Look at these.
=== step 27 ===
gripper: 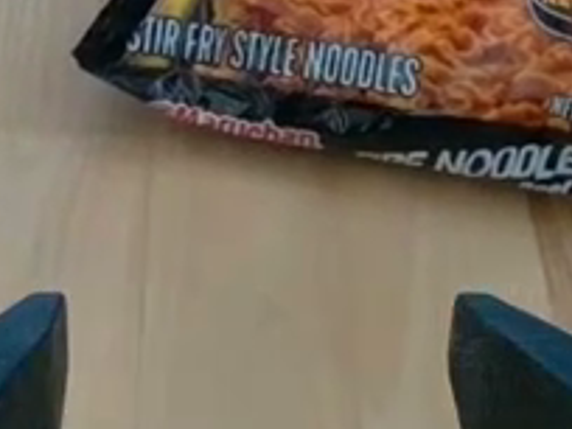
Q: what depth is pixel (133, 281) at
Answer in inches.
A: 8.1 inches
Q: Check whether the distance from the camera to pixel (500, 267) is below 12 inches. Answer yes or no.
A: Yes
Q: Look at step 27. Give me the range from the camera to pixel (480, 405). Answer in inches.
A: 4.0 inches
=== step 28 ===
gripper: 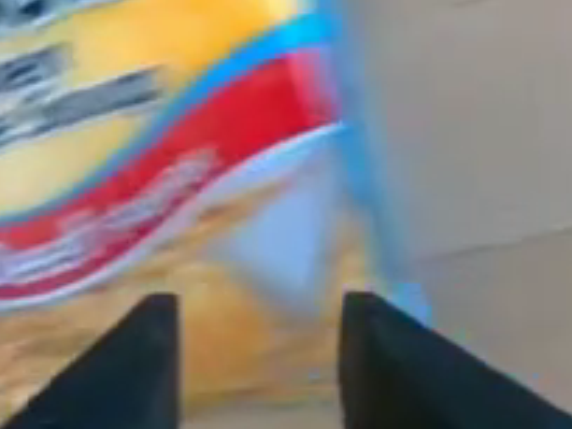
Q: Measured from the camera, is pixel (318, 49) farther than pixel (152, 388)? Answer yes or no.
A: Yes
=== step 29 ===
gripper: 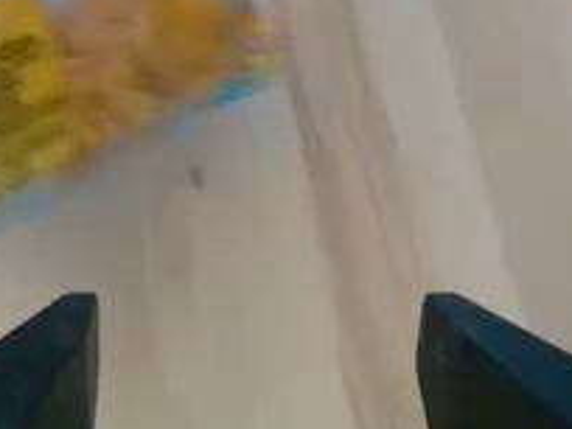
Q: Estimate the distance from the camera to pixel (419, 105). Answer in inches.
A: 10.2 inches
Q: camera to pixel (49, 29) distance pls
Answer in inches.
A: 6.5 inches
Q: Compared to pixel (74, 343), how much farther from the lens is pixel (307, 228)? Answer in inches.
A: 6.2 inches
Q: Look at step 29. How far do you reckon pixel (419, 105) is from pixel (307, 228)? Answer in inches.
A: 1.9 inches
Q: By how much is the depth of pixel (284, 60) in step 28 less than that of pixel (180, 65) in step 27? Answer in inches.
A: 2.1 inches
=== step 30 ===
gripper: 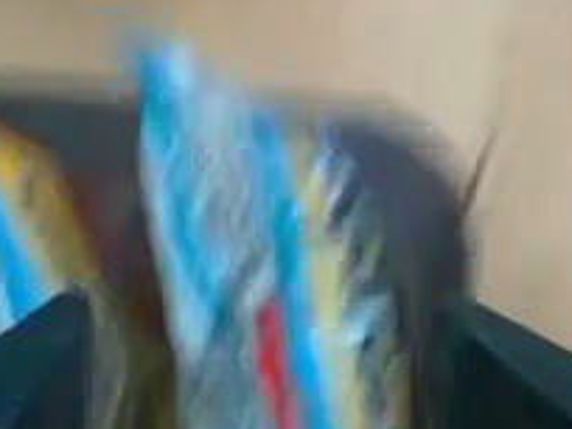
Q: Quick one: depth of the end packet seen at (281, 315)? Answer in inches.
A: 6.7 inches
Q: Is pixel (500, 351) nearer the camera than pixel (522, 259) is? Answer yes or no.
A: Yes
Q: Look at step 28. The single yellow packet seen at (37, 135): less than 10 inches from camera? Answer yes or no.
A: Yes
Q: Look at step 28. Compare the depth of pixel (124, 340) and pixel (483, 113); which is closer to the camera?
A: Pixel (124, 340)
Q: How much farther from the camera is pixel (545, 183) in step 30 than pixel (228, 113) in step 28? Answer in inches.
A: 3.9 inches
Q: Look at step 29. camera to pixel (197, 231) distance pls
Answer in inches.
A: 9.6 inches
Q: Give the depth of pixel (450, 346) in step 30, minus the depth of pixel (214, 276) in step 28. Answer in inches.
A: -2.7 inches
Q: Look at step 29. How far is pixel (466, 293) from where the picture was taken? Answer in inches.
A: 9.4 inches
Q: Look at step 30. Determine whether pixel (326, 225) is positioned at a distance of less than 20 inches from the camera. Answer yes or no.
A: Yes
